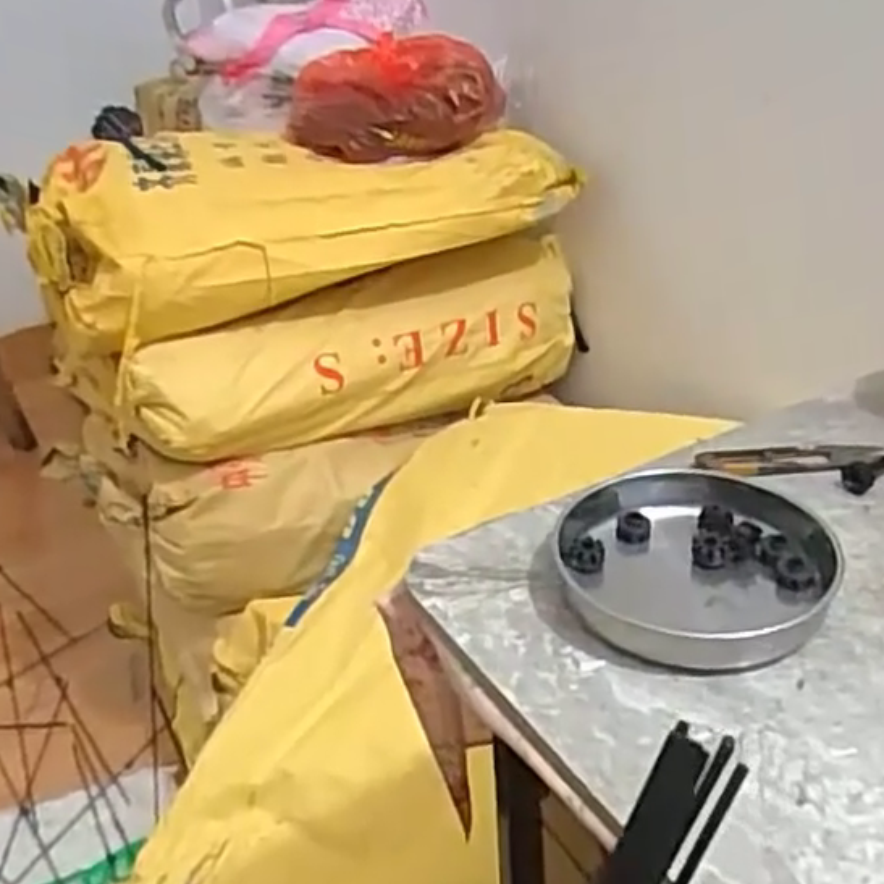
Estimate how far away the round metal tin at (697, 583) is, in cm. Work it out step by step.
Opposite edges: (554, 570), (843, 570)
True span: about 15.0 cm
Span in pixels = 843 - 554 = 289 px
Focal length: about 1030 px
Distance = focal length * true span / span in pixels = 1030 * 15.0 / 289 = 53.5 cm
